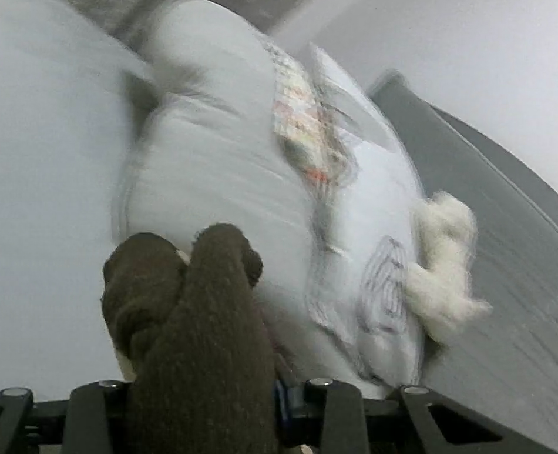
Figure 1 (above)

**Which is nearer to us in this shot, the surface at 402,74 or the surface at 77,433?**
the surface at 77,433

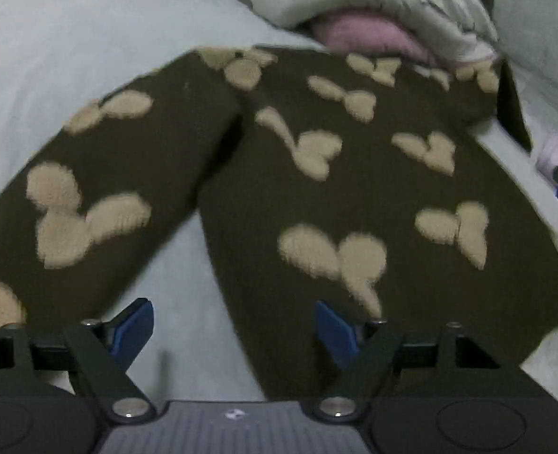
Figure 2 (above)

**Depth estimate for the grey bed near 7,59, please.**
35.0 centimeters

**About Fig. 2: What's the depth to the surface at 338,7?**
52.0 centimeters

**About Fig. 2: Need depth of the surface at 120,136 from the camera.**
24.7 centimeters

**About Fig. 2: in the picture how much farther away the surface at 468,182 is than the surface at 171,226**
11.6 centimeters

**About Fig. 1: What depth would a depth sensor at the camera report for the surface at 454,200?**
80.8 centimeters

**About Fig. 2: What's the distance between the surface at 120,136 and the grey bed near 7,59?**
33.0 centimeters

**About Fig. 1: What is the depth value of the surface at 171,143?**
59.3 centimeters

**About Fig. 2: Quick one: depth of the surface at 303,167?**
27.9 centimeters

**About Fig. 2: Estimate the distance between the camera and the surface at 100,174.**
22.3 centimeters

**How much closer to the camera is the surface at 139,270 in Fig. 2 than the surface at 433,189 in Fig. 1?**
92.6 centimeters

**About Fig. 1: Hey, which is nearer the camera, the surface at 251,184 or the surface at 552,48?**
the surface at 251,184

